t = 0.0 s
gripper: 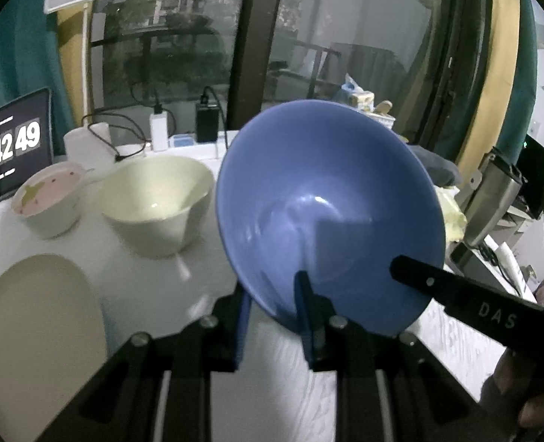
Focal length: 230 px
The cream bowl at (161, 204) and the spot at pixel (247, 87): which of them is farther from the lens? The spot at pixel (247, 87)
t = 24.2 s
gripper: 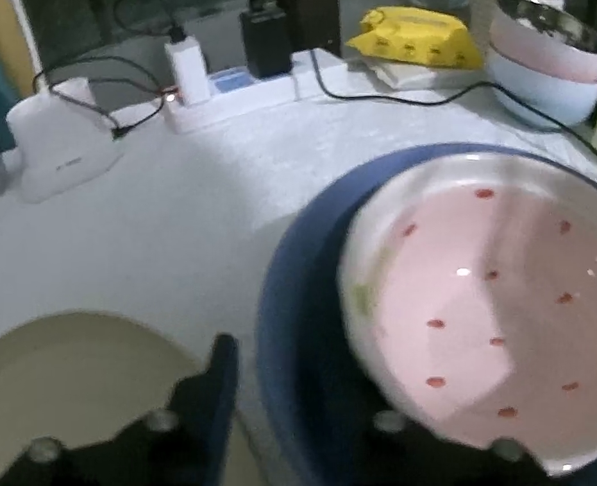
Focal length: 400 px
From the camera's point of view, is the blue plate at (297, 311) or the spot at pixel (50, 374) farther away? The spot at pixel (50, 374)
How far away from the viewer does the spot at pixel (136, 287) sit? 22.7 centimeters
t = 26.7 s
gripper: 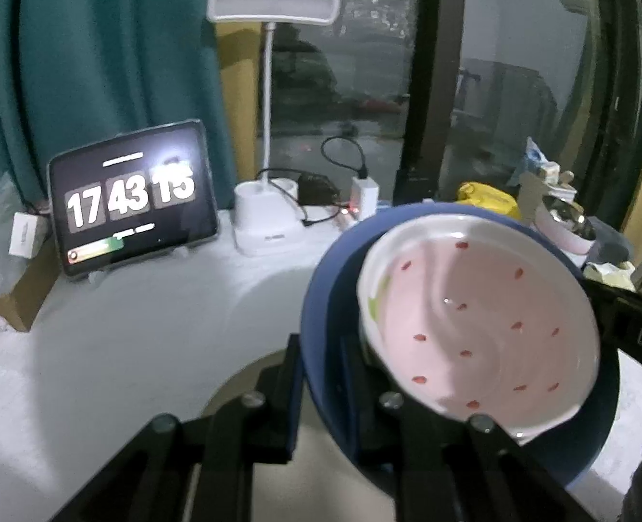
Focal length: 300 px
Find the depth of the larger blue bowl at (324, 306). 12.3 centimeters
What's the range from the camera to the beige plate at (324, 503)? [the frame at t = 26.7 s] 15.6 centimeters
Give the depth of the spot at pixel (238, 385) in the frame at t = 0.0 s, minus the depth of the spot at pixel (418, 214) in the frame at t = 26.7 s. -3.6 centimeters
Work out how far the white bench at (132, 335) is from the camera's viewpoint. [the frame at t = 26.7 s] 26.4 centimeters
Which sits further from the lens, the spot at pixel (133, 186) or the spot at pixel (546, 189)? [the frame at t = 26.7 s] The spot at pixel (546, 189)
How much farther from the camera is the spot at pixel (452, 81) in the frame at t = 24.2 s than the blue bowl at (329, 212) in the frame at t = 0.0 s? 16.7 centimeters
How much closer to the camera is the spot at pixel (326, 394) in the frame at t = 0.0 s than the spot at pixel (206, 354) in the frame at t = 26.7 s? 12.7 centimeters
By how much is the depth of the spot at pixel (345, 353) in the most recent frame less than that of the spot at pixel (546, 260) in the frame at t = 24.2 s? 4.3 centimeters
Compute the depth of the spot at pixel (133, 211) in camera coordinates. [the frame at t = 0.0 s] 23.2 centimeters
